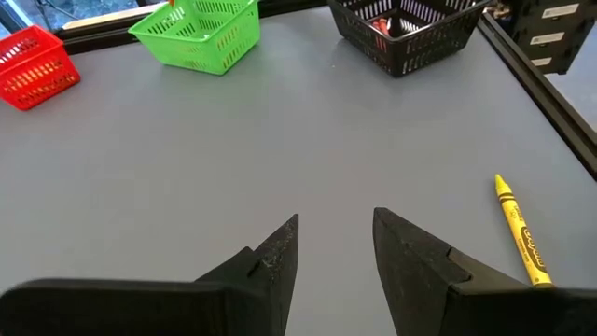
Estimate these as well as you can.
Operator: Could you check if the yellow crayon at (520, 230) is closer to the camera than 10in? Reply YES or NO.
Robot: YES
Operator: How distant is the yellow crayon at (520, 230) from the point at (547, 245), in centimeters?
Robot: 1.8cm
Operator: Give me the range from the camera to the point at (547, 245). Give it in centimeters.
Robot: 18.4cm
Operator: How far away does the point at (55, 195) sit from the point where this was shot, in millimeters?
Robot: 298mm
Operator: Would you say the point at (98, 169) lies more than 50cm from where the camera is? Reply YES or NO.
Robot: NO
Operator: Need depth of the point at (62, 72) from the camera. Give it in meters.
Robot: 0.432m
